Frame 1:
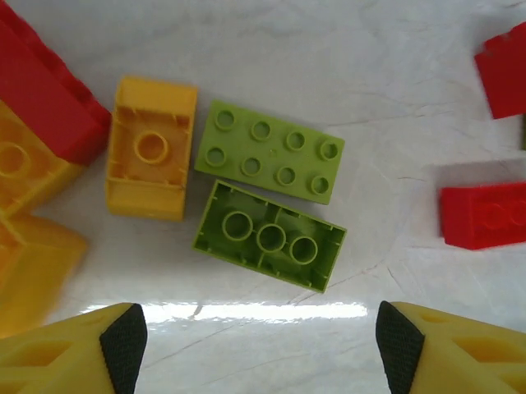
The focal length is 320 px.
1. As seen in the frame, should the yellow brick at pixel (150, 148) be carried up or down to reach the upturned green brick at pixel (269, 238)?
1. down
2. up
1
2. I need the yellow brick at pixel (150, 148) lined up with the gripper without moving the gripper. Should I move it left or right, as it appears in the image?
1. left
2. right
2
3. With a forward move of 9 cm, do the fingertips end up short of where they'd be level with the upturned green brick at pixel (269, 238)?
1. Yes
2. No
2
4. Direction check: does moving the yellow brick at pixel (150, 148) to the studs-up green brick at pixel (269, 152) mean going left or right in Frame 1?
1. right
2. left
1
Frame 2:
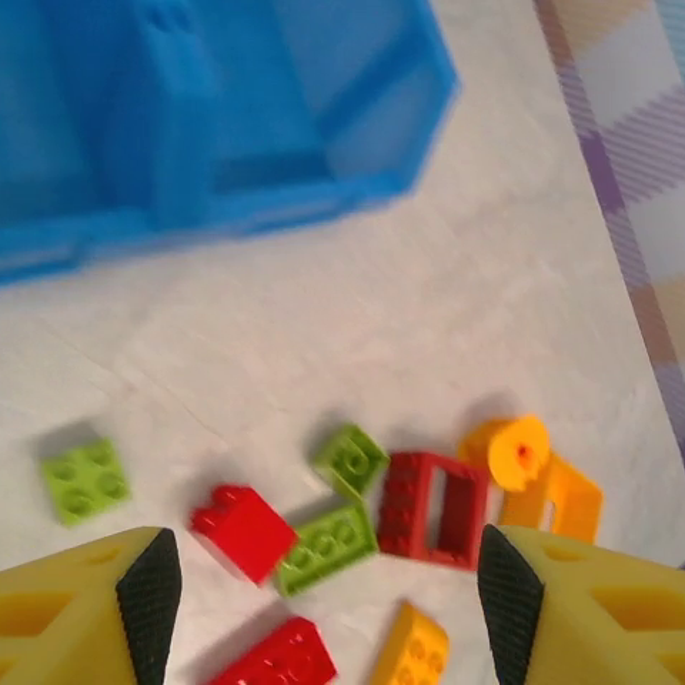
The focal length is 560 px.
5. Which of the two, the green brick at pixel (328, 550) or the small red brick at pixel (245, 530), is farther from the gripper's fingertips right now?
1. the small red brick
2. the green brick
2
